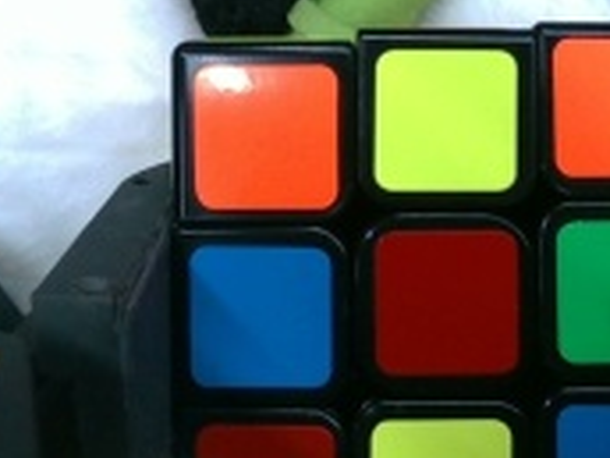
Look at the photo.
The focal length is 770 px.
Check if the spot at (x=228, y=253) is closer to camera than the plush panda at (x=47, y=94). yes
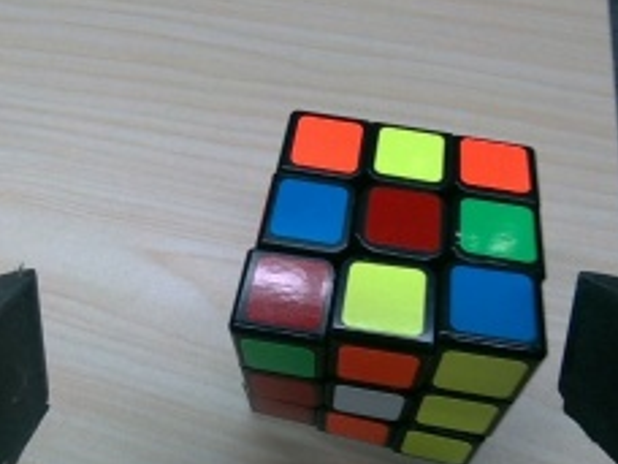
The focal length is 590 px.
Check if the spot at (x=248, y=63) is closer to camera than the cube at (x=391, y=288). no
